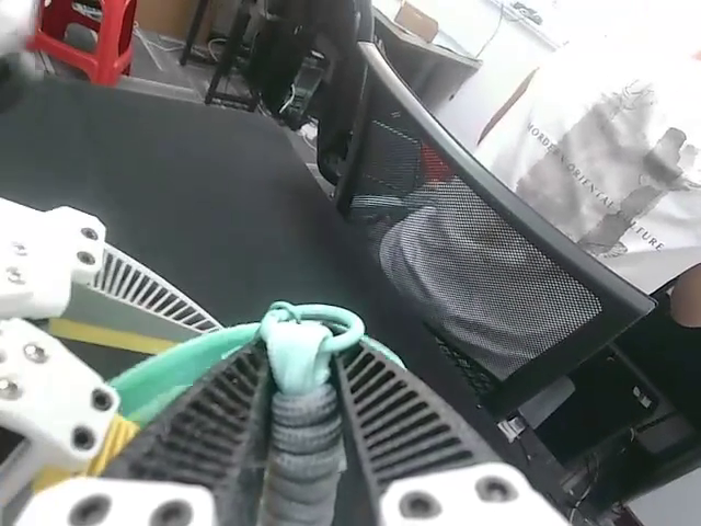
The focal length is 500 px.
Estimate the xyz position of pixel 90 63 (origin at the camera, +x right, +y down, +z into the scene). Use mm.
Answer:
(-732, -556, 1441)

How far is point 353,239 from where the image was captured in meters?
0.656

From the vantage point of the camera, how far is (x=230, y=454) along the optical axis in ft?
0.275

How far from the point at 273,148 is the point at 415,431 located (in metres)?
0.670

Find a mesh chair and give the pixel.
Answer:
(493, 285)

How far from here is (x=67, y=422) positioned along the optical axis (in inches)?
4.24

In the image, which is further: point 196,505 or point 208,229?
point 208,229

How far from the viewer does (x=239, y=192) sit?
0.604 metres

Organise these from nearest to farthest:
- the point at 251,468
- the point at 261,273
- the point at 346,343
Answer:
the point at 251,468
the point at 346,343
the point at 261,273

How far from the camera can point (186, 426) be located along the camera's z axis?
8.7 cm

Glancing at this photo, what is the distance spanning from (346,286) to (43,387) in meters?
0.475

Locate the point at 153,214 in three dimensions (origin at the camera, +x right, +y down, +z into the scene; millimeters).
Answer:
(-192, -42, 504)

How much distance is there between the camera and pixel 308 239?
0.606m

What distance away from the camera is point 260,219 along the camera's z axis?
0.586 metres

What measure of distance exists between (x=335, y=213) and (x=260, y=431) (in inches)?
23.30

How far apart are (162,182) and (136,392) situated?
0.442m

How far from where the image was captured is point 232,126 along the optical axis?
0.711 metres

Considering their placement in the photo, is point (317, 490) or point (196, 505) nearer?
point (196, 505)
